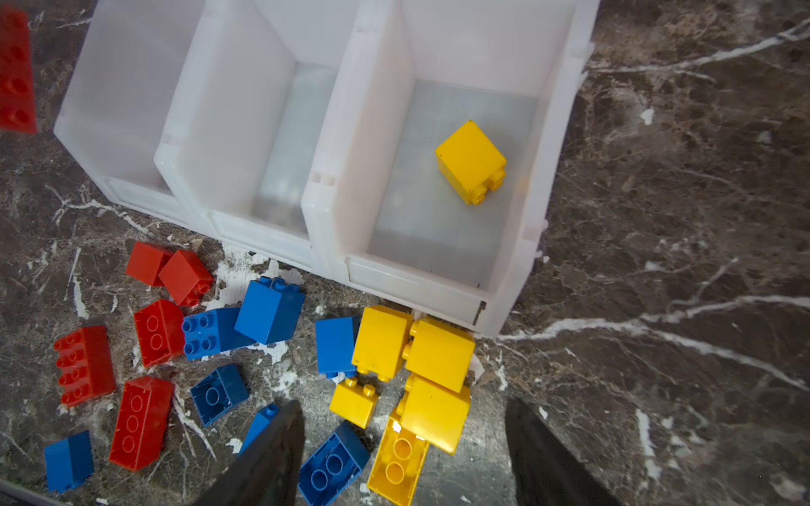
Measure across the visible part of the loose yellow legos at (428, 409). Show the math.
Physical size ~ 4.3 cm
Edges: (401, 400), (465, 422)
Size in pixels = sqrt((465 - 401)**2 + (422 - 400)**2) = 68 px
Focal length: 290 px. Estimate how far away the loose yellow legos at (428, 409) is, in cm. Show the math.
Depth = focal length * physical size / size in pixels = 290 * 4.3 / 68 = 18.3 cm
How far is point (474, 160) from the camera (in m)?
0.192
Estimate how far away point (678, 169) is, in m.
0.195
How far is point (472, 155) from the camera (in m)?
0.192
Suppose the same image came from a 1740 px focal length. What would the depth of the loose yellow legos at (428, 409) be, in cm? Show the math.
Depth = focal length * physical size / size in pixels = 1740 * 4.3 / 68 = 110.0 cm
